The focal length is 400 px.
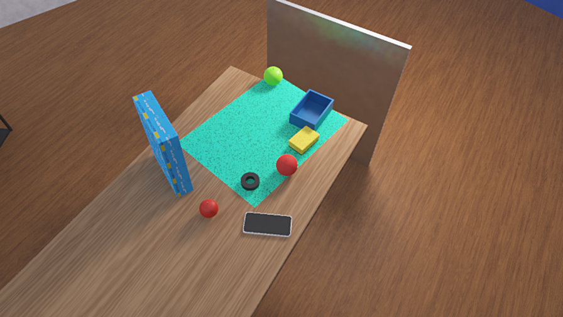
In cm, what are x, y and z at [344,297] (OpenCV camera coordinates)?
(28.6, 63.0, 179.0)

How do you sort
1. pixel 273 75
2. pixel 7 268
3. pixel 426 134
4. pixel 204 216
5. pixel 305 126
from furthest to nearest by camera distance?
1. pixel 426 134
2. pixel 7 268
3. pixel 273 75
4. pixel 305 126
5. pixel 204 216

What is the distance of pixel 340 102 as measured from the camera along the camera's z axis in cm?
198.0

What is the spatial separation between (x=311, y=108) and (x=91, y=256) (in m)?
0.93

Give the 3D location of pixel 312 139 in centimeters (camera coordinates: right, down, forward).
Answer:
(11.3, -6.7, 143.8)

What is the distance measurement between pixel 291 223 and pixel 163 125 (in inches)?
19.51

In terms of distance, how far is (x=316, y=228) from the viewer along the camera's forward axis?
1.99 meters

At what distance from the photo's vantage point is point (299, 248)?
1.92 metres

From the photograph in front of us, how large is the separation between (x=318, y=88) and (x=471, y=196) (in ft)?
3.32

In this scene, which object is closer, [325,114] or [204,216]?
[204,216]

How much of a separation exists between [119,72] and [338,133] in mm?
1777

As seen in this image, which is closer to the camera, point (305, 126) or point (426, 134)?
point (305, 126)

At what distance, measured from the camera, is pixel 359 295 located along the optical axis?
1799 millimetres

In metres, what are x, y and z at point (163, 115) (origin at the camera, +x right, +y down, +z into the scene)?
(-0.341, -0.125, 1.147)

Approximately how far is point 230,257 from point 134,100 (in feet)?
1.80

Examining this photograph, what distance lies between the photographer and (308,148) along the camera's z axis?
1.44 metres

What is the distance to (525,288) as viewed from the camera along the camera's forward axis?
1839 mm

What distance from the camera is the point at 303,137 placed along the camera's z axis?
1.44 m

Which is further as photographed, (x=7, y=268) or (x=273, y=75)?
(x=7, y=268)

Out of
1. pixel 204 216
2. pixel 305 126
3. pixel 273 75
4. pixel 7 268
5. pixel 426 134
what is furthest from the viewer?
pixel 426 134

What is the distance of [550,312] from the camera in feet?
5.83

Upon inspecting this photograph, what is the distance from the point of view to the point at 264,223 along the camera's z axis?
4.137ft

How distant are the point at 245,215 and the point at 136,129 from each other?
52.93 inches
